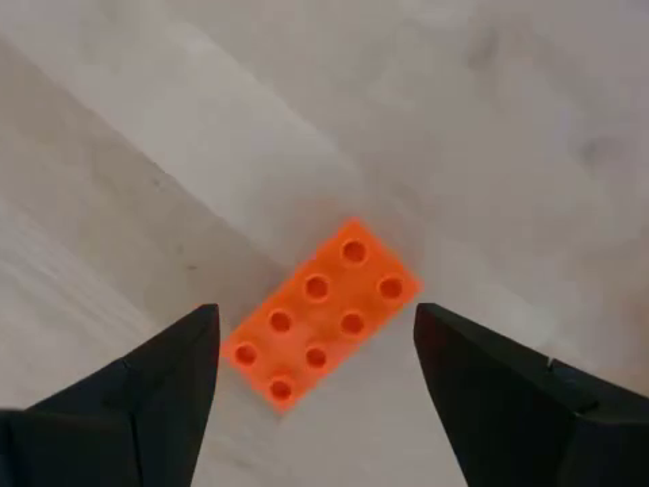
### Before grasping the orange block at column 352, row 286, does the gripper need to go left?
no

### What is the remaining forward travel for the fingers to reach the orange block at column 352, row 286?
25 millimeters

